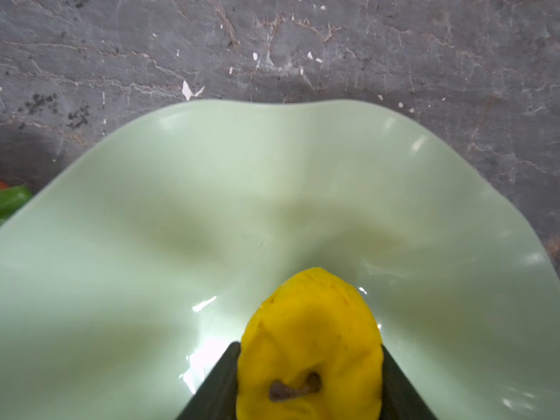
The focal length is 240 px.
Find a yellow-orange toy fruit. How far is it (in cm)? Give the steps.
Pixel: (310, 338)
Edges: (241, 350), (381, 350)
Size in pixels = 381 − 241 = 140 px
Real size ≈ 4.6 cm
Depth = focal length × real size / size in pixels = 240 × 4.6 / 140 = 7.9 cm
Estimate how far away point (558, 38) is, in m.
0.16
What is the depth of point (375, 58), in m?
0.14
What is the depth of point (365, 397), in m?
0.07
